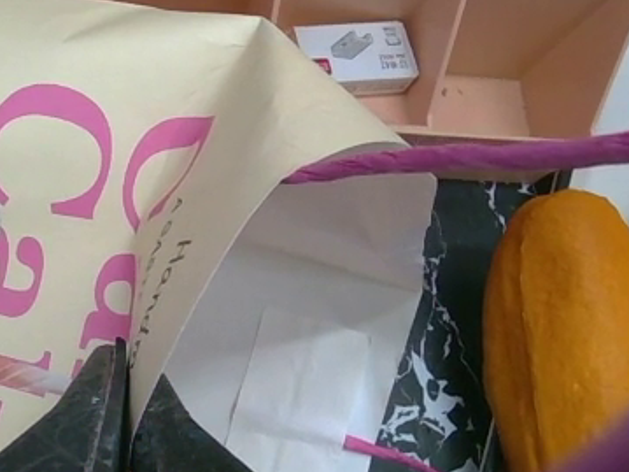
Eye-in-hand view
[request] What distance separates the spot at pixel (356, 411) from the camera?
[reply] About 29.6 centimeters from the camera.
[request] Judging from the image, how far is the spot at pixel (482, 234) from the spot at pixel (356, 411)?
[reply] Estimated: 14.1 centimeters.
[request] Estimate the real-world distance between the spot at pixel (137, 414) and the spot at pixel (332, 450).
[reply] Approximately 19.5 centimeters.
